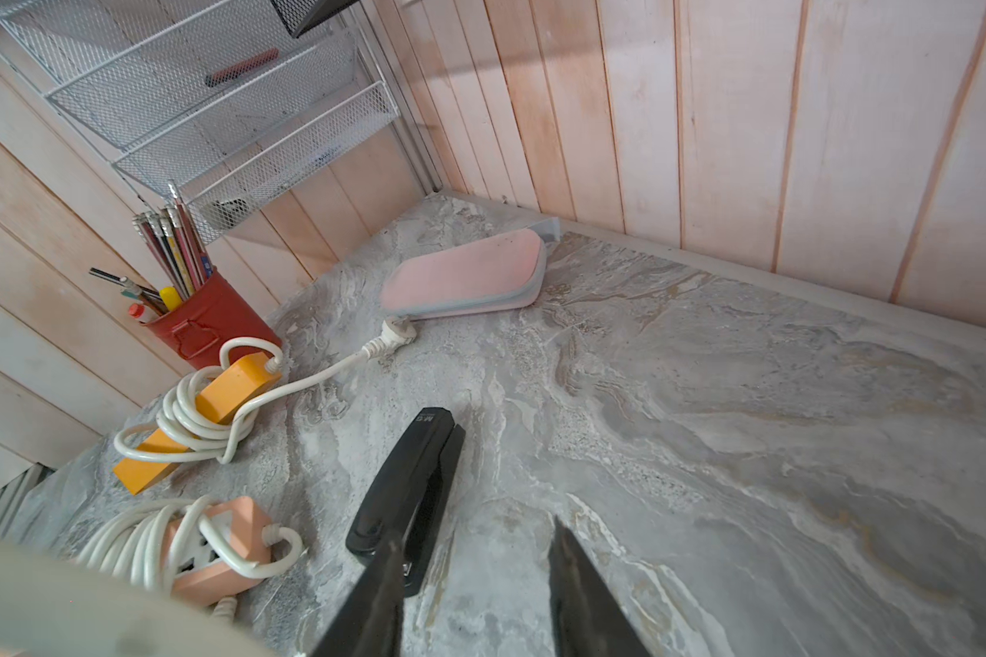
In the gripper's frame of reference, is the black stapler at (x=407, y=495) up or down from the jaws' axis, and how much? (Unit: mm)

down 91 mm

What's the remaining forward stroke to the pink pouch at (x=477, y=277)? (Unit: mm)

284 mm

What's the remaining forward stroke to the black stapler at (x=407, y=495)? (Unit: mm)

97 mm

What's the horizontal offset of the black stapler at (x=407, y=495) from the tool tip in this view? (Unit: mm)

left 43 mm

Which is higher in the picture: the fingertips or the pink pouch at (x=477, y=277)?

the pink pouch at (x=477, y=277)

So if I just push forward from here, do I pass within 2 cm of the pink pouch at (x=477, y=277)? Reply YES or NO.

NO

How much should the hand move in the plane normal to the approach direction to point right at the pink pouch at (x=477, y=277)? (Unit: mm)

left 6 mm, down 36 mm

